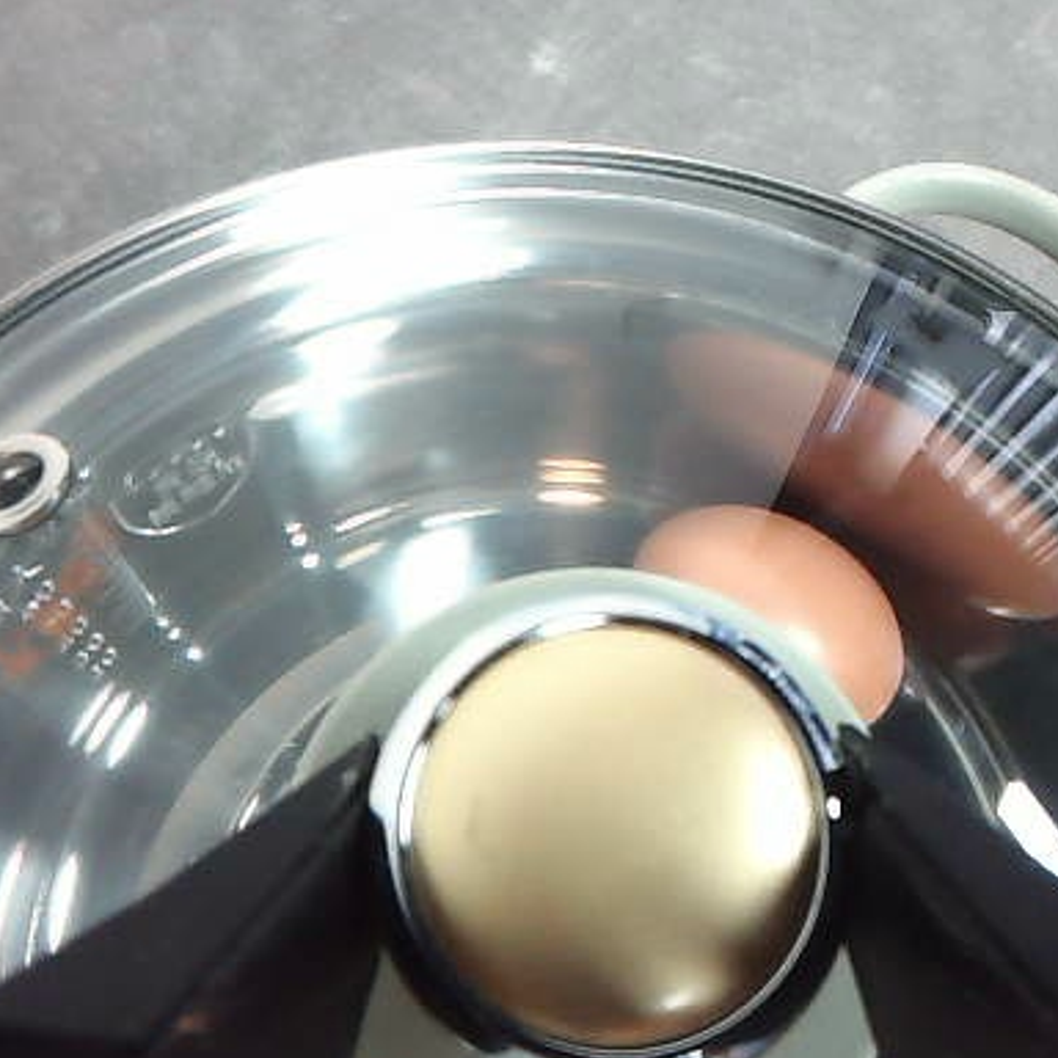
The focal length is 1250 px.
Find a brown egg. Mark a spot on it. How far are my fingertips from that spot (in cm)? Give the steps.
Where the fingertips would meet: pixel (609, 775), depth: about 13.3 cm
Brown egg: pixel (794, 590), depth: about 24.6 cm
Ahead = object depth - fingertip depth = 24.6 - 13.3 = 11.3 cm
Right of the fingertips: about 3.6 cm
Down from the fingertips: about -1.3 cm
Distance = sqrt(ahead^2 + right^2 + down^2) = sqrt(11.3^2 + 3.6^2 + (-1.3)^2) = 11.9 cm
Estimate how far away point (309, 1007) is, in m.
0.11
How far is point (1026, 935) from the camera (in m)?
0.10
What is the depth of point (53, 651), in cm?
20.8
